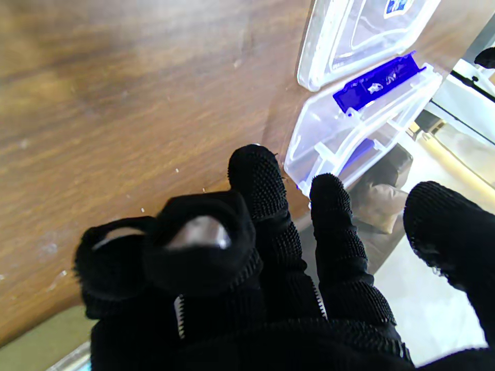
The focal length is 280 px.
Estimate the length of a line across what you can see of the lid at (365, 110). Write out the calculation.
Actual size ≈ 19.7 cm
Edges: (290, 177), (416, 65)
Apparent size = sqrt((416 - 290)^2 + (177 - 65)^2) = 169 px
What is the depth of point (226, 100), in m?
0.19
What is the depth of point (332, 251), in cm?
11.1
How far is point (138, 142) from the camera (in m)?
0.16
